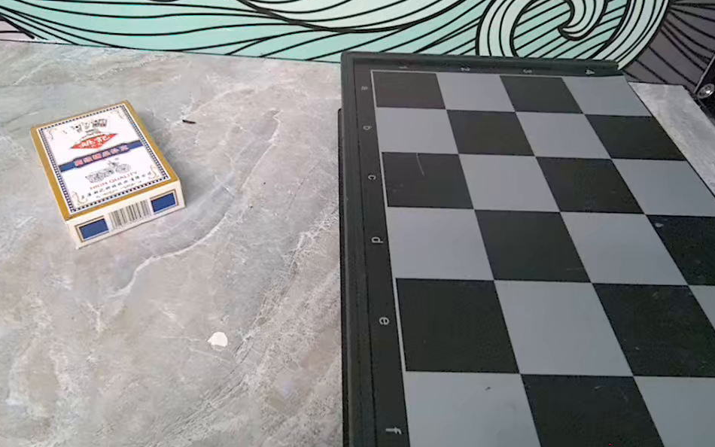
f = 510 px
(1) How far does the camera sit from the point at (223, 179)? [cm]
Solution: 29.2 centimetres
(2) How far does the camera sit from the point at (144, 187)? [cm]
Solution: 25.7 centimetres
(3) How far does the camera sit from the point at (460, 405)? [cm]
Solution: 16.9 centimetres
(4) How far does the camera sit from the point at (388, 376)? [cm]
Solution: 17.3 centimetres
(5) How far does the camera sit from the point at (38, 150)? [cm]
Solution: 26.8 centimetres
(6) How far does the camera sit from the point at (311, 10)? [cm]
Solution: 42.2 centimetres
